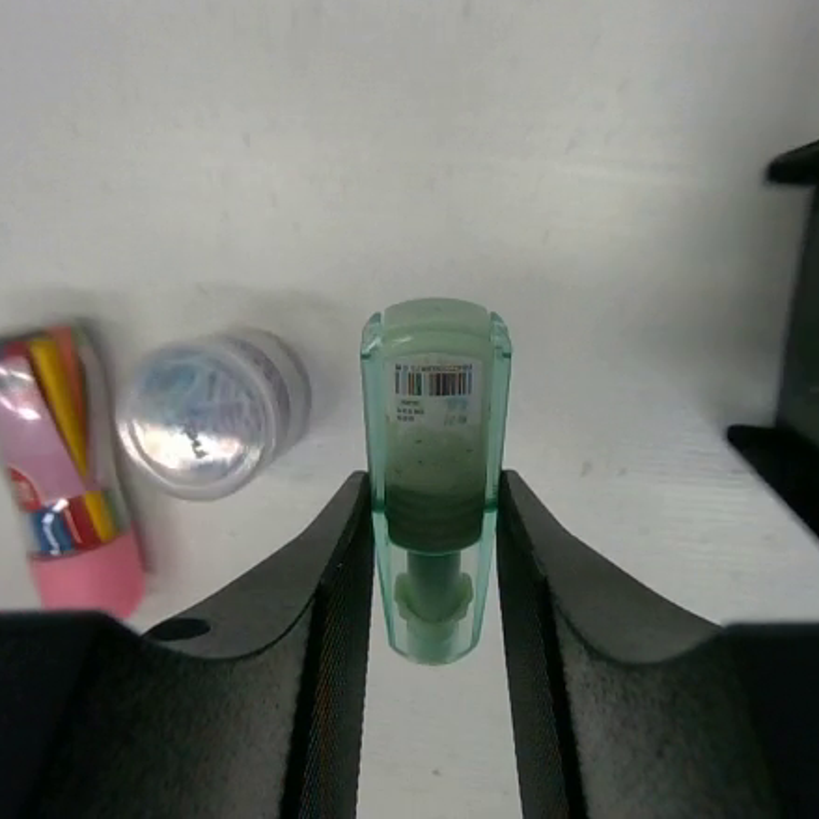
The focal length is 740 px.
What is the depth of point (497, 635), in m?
0.32
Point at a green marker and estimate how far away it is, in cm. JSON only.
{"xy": [435, 353], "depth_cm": 12.6}
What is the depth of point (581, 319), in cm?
29.2
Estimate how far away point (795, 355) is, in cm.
26.5
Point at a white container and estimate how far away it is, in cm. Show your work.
Pixel: (211, 407)
Opposite edges: (138, 468), (284, 347)
Size in the image = sqrt((284 - 138)**2 + (468 - 347)**2) = 190 px
Actual size ~ 7.1 cm
Distance from the camera = focal length * actual size / size in the image = 740 * 7.1 / 190 = 27.7 cm
